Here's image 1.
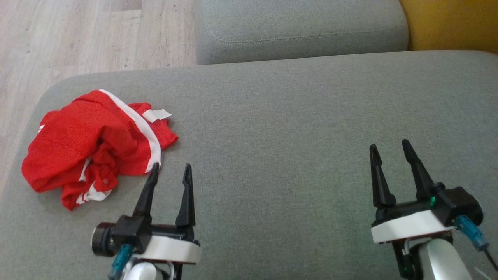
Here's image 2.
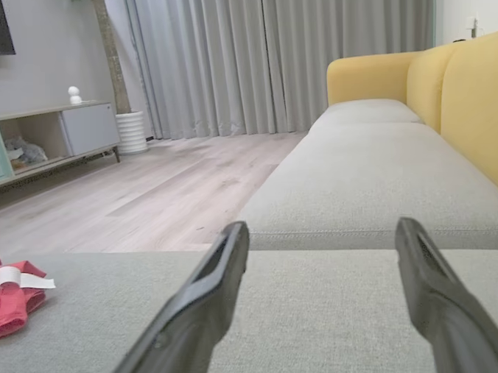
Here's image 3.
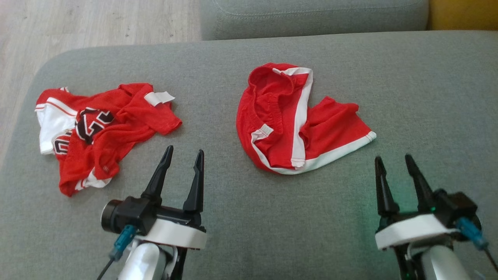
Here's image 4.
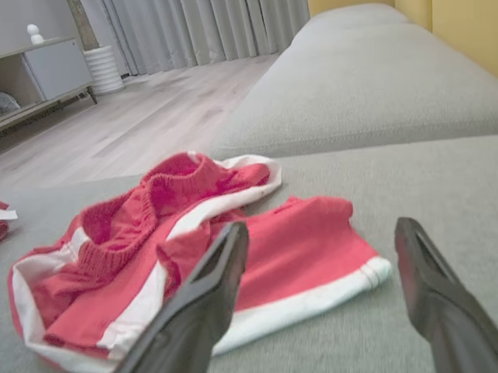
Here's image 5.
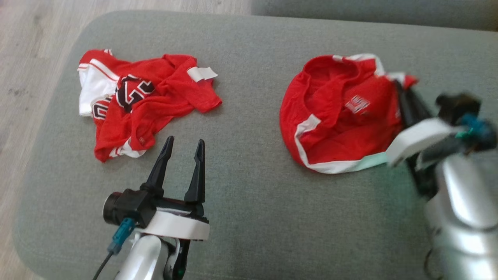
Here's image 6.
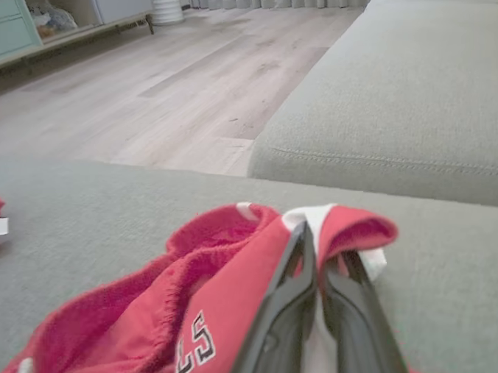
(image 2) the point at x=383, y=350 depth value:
0.26m
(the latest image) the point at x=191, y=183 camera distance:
0.39m
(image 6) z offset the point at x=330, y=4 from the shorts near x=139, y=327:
3.14m
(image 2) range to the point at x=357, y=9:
3.33m
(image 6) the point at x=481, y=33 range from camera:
0.77m
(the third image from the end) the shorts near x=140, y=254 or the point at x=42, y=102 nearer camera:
the shorts near x=140, y=254
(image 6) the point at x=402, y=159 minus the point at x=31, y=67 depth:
-2.02m
